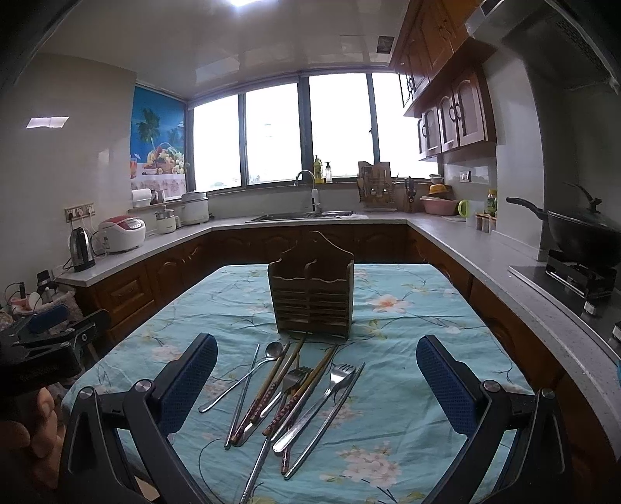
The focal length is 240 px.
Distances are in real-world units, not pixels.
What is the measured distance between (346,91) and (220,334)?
2.582 metres

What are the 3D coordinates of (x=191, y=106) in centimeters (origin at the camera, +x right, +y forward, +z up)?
(-147.0, 208.6, 188.2)

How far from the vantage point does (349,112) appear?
6.888ft

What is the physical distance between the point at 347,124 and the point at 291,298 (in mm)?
2319

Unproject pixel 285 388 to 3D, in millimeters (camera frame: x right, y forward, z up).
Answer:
(-42, 304, -174)

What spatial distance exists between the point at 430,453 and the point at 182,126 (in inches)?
120.05

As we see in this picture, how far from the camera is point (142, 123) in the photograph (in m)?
1.472

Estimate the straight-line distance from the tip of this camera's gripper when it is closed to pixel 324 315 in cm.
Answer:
29.9

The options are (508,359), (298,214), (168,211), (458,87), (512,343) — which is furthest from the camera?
(298,214)

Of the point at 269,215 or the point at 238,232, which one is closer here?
the point at 238,232

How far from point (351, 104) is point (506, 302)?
242.8cm

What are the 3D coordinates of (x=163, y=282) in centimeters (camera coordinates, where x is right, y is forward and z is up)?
(-90.8, 122.0, -10.3)

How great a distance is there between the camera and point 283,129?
221.3 cm

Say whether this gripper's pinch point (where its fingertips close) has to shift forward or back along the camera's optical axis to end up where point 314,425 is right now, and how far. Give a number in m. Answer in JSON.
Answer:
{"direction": "forward", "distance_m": 0.115}

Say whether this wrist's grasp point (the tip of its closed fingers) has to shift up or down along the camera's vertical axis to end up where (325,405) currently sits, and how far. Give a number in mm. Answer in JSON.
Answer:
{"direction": "down", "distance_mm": 148}

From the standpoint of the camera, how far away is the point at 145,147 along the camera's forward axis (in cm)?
157.7

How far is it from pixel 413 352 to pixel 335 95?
8.411 ft

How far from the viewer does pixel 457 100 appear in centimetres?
111.2

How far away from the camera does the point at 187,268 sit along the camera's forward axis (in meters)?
1.480

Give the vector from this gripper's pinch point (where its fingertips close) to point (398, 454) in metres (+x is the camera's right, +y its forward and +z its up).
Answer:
(0.090, 0.059, -0.171)

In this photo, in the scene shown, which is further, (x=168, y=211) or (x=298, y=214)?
(x=298, y=214)

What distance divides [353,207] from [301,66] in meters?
1.665

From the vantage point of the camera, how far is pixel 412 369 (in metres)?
0.321

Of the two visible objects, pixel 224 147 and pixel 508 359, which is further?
pixel 224 147

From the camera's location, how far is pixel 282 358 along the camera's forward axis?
37.6 cm

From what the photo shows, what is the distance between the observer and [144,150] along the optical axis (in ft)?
5.168

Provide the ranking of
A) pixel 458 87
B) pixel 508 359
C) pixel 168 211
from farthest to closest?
pixel 168 211 → pixel 458 87 → pixel 508 359
